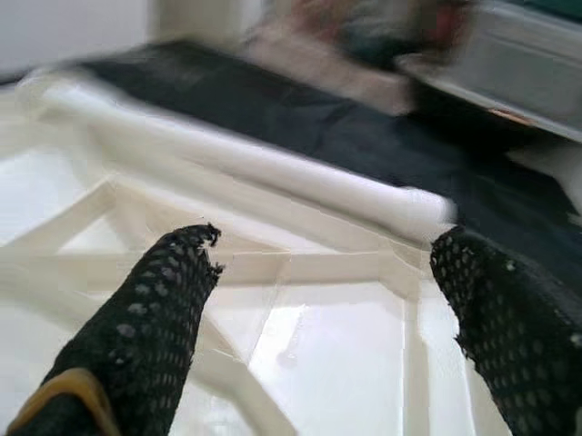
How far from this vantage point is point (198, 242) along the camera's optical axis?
0.291ft

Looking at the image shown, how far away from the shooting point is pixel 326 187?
0.310 metres

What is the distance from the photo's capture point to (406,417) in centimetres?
21.7

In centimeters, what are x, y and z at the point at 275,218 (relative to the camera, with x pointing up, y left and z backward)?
(-0.3, 1.3, -30.3)

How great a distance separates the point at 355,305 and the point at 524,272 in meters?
0.207

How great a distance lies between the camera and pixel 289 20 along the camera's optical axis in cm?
95.1

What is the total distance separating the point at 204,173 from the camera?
1.034ft

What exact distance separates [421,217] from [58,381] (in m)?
0.281

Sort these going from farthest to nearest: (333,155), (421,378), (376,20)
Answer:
(376,20) > (333,155) > (421,378)

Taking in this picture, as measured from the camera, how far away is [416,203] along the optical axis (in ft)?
0.998

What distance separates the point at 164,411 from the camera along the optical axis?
0.065 meters

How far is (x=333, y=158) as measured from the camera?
0.474 meters

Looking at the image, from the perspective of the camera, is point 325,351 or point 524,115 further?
point 524,115

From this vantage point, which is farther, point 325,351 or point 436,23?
point 436,23

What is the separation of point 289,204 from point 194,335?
0.753 feet

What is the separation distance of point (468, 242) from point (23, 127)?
0.371 m

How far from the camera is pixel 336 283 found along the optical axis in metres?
0.280

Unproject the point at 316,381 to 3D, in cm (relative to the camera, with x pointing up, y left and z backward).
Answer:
(-10.1, -1.5, -22.2)

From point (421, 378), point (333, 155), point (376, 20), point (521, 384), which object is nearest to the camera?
point (521, 384)

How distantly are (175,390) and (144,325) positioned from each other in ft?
0.052

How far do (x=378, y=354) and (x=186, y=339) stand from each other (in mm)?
205

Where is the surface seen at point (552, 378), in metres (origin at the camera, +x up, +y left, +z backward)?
(-0.026, -0.042, -0.059)

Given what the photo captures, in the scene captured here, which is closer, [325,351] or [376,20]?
[325,351]
